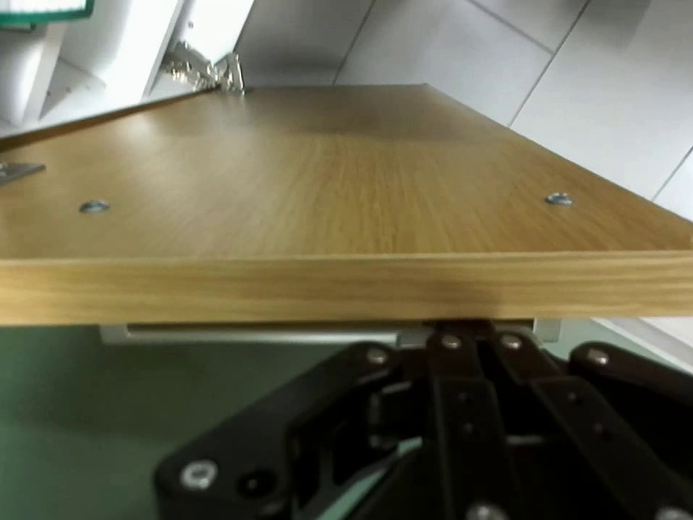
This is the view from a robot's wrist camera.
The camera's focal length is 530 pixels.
the depth at the point at x=646, y=262?
=> approximately 0.137 m
whats closer to the camera the point at x=393, y=437 or the point at x=564, y=66
=> the point at x=393, y=437
Is the point at x=569, y=261 more in the foreground than the point at x=136, y=406? Reply YES or NO.
=> YES
What's the camera depth reading for the point at x=515, y=255?
=> approximately 0.139 m
Compute the norm of the vector from the point at x=136, y=406 to the point at x=569, y=261.
=> approximately 0.202 m
Estimate how far from the lens the point at x=18, y=373 is.
=> approximately 0.233 m
